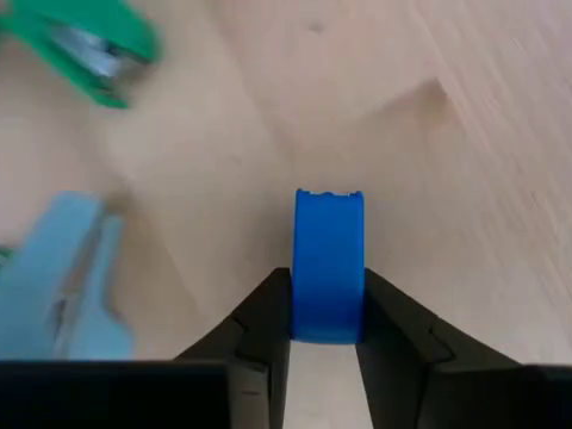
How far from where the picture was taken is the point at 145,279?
122 millimetres

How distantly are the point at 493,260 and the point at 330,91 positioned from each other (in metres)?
0.07

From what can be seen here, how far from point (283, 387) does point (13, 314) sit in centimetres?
6.3

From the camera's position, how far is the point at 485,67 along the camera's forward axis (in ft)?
0.35

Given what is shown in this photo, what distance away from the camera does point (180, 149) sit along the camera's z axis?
0.12 m

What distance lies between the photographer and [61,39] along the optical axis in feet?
0.33

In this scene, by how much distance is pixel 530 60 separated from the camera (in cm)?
10.5

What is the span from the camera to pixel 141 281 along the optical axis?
122mm

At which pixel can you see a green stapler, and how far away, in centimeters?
[79, 42], 10.0 centimeters

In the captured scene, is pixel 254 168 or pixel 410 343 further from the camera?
pixel 254 168

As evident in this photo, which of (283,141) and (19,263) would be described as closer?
(19,263)

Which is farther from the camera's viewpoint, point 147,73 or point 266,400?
point 147,73

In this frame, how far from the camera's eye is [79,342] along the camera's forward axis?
11.6 centimetres

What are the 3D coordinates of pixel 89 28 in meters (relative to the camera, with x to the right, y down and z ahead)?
(-0.050, -0.047, 0.097)

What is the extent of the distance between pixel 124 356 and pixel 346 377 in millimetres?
71

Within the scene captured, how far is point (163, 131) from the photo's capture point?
116 mm

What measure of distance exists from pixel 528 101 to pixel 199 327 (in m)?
0.12

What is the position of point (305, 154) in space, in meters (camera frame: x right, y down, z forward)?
(0.006, -0.018, 0.113)
